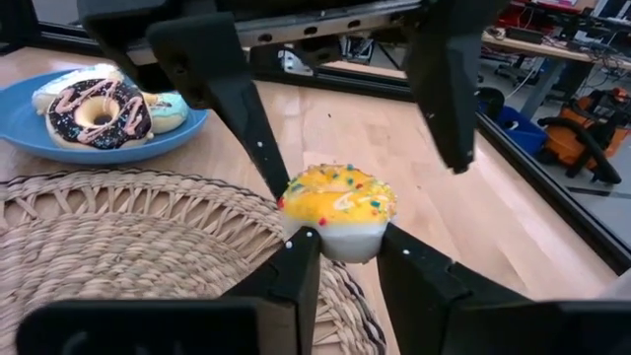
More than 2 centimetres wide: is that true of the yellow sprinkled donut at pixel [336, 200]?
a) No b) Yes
b
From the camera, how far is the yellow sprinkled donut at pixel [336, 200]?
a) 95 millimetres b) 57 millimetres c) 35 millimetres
a
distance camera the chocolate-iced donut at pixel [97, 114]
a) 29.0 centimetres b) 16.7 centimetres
a
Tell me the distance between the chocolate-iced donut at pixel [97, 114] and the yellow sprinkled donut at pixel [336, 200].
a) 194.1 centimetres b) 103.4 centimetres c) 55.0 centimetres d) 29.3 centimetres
d
